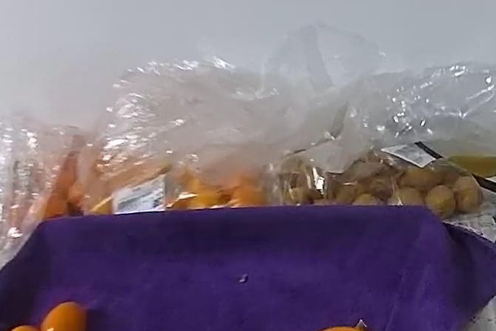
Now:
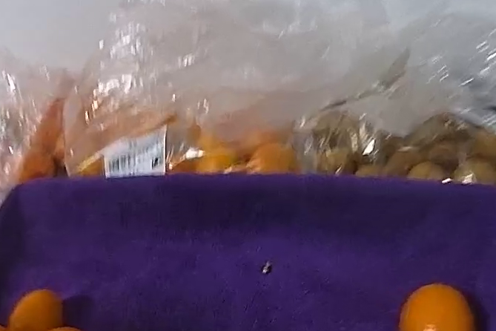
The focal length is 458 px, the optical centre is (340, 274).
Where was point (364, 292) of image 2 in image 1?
[317, 291]
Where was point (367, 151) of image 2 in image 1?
[319, 187]
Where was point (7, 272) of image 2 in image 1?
[35, 292]
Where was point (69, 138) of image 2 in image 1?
[84, 184]
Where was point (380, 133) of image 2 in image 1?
[328, 174]
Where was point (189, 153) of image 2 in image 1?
[183, 194]
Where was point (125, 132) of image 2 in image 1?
[131, 179]
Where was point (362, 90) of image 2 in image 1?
[316, 140]
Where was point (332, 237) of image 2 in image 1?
[293, 253]
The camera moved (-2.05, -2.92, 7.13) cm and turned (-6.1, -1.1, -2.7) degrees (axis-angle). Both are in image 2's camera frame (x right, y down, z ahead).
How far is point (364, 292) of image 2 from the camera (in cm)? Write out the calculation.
Same point in image 1: (317, 291)
Lens distortion: small
Corrected for the turn = (317, 291) rotated by (6.1, 1.1, 2.7) degrees = (326, 241)
Shift in y = 241 − 292 = -51 px
Pixels from centre = 241 − 274 = -33 px
Depth = (focal length × move down − pixels from centre × move ahead) / shift = (458 × (-2.92) − (-33) × 7.13) / (-51) = (-1337.36 − (-235.29)) / (-51) = -1102.07 / (-51) = 21.6 cm
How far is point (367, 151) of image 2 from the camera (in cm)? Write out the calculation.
Same point in image 1: (319, 187)
Lens distortion: small
Corrected for the turn = (319, 187) rotated by (6.1, 1.1, 2.7) degrees = (333, 135)
Shift in x = 333 − 367 = -34 px
Pixels from centre = 333 − 340 = -7 px
Depth = (focal length × move right − pixels from centre × move ahead) / shift = (458 × (-2.05) − (-7) × 7.13) / (-34) = (-938.9 − (-49.91)) / (-34) = -888.99 / (-34) = 26.1 cm
